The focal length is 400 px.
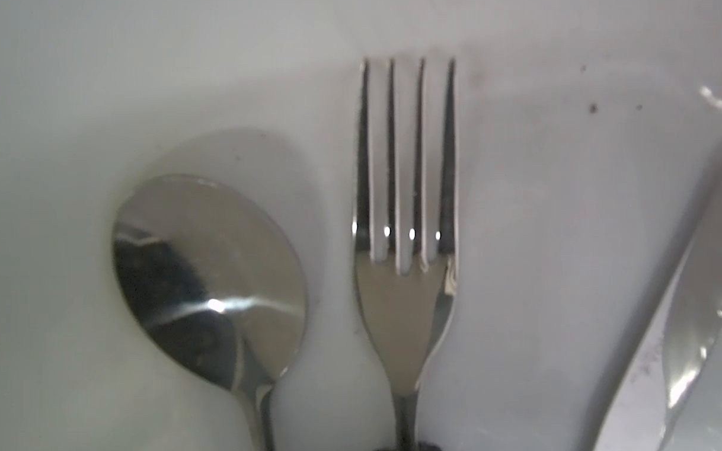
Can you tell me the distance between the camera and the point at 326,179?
8.5cm

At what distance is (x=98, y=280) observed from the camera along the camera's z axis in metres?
0.09

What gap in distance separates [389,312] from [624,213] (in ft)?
0.17

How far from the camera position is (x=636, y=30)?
2.96 inches

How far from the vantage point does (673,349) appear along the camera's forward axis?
0.08 metres

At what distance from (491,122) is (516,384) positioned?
0.06 metres

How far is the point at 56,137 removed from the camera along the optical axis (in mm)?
89

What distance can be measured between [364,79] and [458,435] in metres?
0.08

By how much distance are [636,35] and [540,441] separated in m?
0.09

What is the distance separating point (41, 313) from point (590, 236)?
0.396 ft

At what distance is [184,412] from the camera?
0.10 metres

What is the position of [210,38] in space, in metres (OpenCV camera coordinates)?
(-0.029, -0.034, 0.083)

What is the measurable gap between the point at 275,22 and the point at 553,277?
7.5cm

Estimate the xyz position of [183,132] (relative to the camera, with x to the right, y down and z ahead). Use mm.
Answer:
(-35, -18, 86)

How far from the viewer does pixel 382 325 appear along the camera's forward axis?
8.2 centimetres

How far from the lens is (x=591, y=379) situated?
8.6 cm

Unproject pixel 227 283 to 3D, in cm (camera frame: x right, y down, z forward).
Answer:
(-2.6, 1.1, 8.3)

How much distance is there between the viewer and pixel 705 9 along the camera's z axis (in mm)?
73
